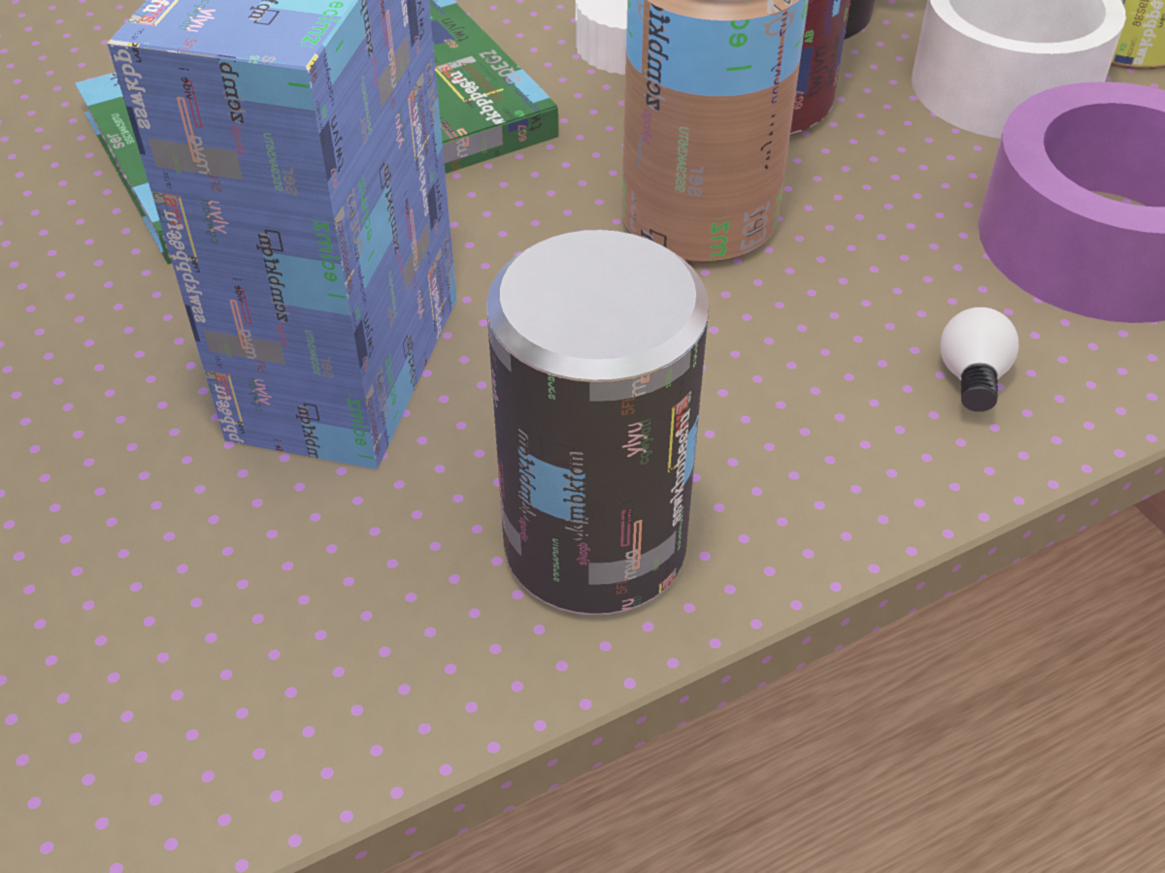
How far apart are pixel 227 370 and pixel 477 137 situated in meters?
0.204

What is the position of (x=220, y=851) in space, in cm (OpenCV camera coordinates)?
(-11.0, 12.6, 39.8)

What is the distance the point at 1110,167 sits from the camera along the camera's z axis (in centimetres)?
61.1

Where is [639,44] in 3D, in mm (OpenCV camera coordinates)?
(23, -156, 520)

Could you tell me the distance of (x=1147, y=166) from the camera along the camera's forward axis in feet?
1.977

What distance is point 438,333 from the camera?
21.65 inches

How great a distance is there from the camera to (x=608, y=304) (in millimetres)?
384

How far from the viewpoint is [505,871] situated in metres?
1.128

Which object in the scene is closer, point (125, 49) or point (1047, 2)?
point (125, 49)

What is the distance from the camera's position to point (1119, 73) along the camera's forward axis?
0.692 meters

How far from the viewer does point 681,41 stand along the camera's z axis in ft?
1.651

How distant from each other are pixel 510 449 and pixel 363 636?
0.092 meters

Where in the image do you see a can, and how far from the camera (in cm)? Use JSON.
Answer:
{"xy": [596, 415], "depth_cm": 37.9}

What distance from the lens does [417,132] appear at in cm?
47.9

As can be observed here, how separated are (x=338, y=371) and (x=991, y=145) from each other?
36.2 cm

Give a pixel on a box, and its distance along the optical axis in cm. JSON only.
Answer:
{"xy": [298, 207], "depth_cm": 41.4}

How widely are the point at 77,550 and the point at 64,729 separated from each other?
75mm

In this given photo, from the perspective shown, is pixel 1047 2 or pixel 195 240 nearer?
pixel 195 240

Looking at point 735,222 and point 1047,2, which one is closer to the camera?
point 735,222
